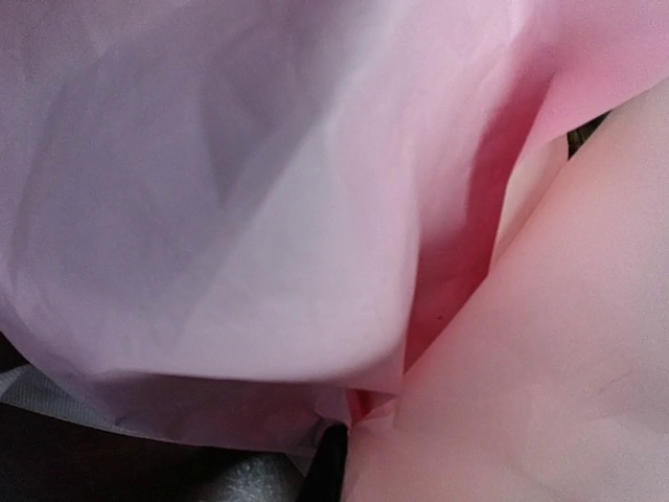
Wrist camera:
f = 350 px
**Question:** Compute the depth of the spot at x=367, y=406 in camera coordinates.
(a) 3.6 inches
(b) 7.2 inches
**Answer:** a

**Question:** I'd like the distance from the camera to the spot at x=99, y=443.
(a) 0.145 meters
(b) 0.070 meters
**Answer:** b

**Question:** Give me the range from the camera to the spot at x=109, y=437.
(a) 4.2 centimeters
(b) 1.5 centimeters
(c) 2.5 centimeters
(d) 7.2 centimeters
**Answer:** d

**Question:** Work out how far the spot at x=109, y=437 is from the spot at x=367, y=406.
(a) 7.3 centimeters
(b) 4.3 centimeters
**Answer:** a

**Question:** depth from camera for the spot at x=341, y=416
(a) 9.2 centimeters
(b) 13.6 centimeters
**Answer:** a

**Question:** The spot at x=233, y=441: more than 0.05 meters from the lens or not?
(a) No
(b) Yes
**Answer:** b

